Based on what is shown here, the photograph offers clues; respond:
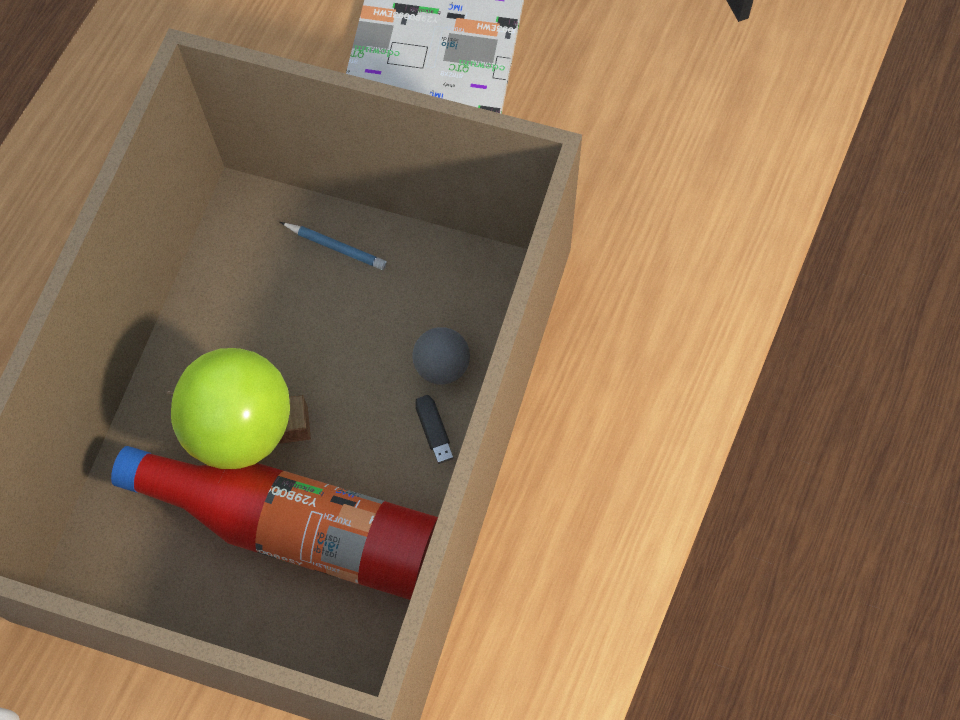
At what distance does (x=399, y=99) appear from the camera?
89.4cm

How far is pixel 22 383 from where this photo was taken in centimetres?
82.9

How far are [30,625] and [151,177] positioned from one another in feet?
1.061

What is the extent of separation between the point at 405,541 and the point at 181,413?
173 mm

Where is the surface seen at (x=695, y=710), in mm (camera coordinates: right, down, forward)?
(292, 474, 1778)

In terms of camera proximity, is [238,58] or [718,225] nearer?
[238,58]

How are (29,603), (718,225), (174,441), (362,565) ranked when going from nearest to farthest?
(29,603) < (362,565) < (174,441) < (718,225)

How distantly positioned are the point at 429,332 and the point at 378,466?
0.106 m

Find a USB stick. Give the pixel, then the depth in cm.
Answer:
[433,428], 97.3 cm

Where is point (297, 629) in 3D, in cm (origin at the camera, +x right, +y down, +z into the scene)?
(-12.9, 19.0, 92.6)

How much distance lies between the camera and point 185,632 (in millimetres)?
926

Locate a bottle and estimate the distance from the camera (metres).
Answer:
(290, 518), 0.895 metres

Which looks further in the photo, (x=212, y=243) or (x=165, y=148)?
(x=212, y=243)

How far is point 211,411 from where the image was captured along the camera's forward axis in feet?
2.855

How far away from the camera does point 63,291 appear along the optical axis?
84.9 cm

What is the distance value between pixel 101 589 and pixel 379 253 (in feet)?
1.076

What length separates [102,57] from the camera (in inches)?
43.88

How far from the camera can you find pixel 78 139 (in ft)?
3.558

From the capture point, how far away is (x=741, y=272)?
1028 millimetres
